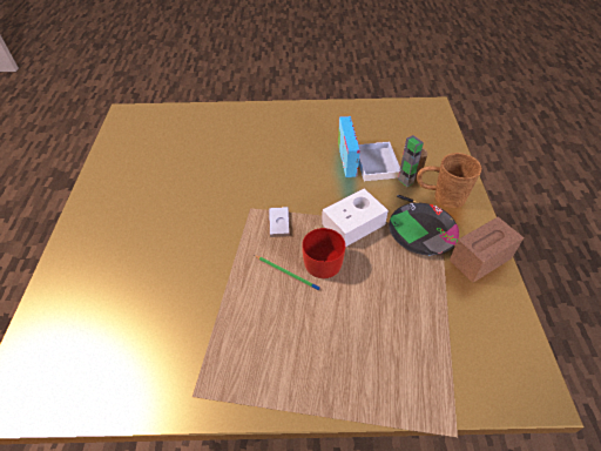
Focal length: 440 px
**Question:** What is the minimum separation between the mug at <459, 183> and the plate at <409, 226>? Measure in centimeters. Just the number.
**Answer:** 2.3

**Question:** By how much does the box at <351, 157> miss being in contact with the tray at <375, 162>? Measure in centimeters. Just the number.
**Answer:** 0.9

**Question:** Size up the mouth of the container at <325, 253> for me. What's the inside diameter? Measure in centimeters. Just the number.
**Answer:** 7.4

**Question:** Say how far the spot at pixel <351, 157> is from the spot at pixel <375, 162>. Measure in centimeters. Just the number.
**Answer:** 9.2

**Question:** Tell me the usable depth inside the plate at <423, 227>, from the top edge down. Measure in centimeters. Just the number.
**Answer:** 1.0

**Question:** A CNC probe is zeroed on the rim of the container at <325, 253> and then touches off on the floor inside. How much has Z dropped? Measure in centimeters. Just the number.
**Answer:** 5.0

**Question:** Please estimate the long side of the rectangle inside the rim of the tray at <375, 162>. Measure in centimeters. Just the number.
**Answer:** 9.8

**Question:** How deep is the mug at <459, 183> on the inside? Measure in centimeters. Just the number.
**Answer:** 8.1

